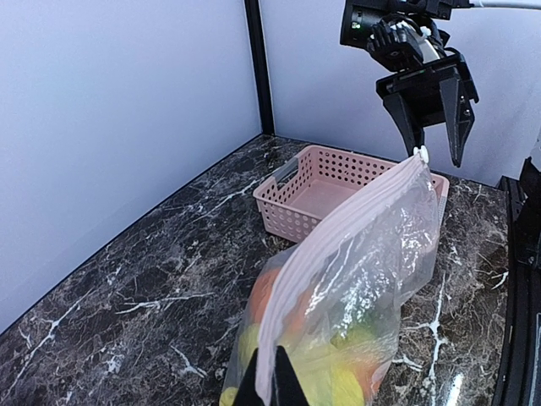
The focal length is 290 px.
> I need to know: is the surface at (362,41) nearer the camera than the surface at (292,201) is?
yes
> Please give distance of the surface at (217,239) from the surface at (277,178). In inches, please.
6.1 in
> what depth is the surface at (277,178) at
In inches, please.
20.5 in
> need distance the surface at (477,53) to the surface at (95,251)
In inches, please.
37.8 in
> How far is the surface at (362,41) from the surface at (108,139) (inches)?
19.5 in
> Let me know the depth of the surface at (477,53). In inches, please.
18.4 in
